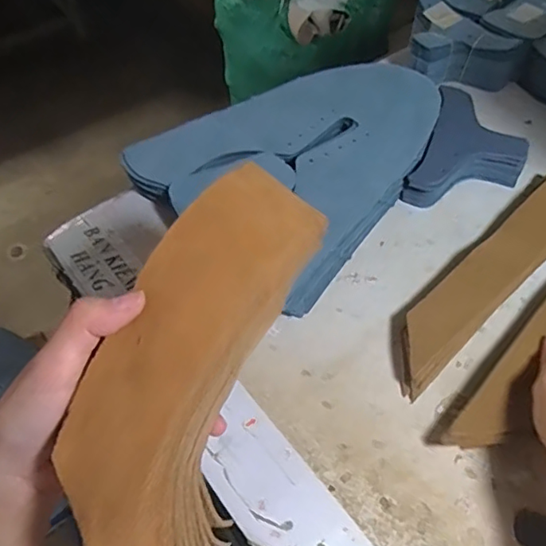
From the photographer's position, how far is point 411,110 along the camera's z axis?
1.771 ft

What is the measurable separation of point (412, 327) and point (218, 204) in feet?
0.64

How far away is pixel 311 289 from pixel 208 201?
0.18 metres

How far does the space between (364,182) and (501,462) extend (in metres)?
0.24

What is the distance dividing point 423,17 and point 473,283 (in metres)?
0.33

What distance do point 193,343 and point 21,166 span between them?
175.3 centimetres

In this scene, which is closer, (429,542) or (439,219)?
(429,542)

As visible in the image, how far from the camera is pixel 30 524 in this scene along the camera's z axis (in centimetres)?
27.6

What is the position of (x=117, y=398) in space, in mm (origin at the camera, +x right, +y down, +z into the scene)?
(-64, 52, 234)

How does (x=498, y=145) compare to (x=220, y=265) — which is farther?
(x=498, y=145)

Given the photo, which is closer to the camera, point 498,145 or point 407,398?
point 407,398

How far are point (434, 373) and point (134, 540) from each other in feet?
0.81

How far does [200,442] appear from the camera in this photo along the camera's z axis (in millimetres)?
240

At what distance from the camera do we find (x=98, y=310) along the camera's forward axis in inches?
9.47

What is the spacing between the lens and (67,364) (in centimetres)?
24.2

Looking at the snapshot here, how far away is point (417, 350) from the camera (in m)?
0.40

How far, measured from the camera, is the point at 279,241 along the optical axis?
274 mm

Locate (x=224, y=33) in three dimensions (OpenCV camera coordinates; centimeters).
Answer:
(-10.4, -50.9, 120.4)

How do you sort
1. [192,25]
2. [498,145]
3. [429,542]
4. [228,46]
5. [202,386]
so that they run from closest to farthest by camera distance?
1. [202,386]
2. [429,542]
3. [498,145]
4. [228,46]
5. [192,25]

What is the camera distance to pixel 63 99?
2091 mm

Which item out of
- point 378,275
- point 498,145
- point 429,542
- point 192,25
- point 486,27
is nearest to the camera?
point 429,542

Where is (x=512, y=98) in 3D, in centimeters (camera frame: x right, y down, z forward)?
(25.1, -18.4, 59.4)

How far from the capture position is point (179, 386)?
8.90 inches
